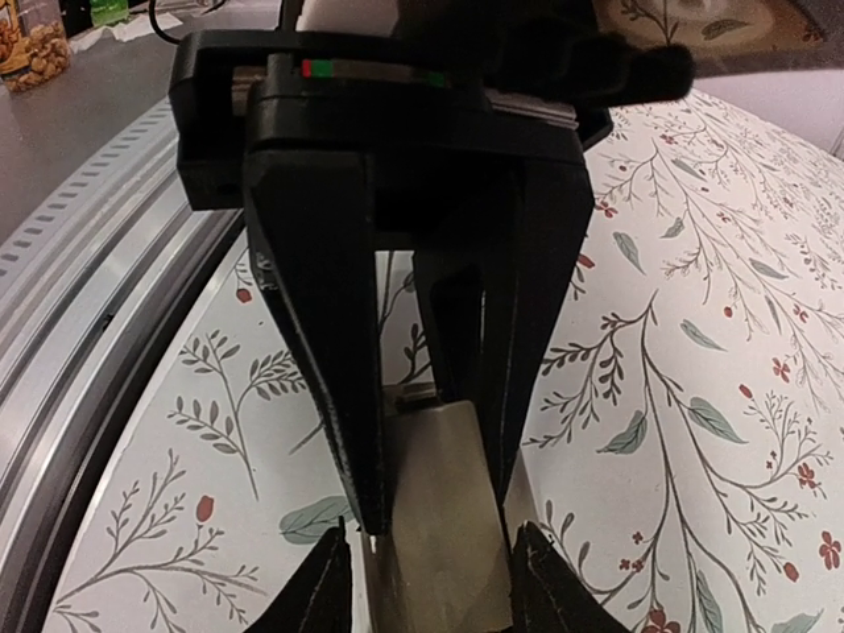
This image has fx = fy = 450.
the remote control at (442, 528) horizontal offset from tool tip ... right 3 mm
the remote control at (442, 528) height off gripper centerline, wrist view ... up 7 mm
